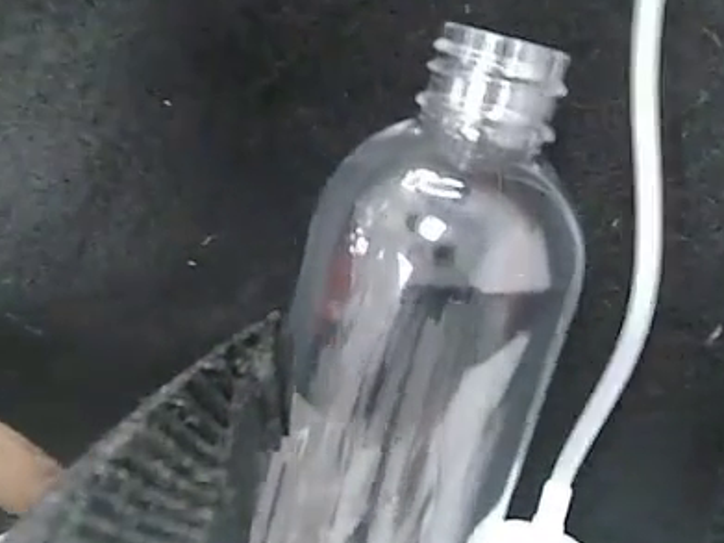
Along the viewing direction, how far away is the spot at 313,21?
Approx. 143 millimeters
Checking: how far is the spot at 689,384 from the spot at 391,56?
Approx. 78 millimeters
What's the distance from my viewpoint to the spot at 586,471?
Approx. 157 millimeters
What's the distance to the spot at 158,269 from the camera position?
Approx. 161 millimeters
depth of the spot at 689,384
Approx. 149 millimeters
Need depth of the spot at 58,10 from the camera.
Approx. 150 millimeters
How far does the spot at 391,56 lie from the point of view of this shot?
Approx. 142 millimeters
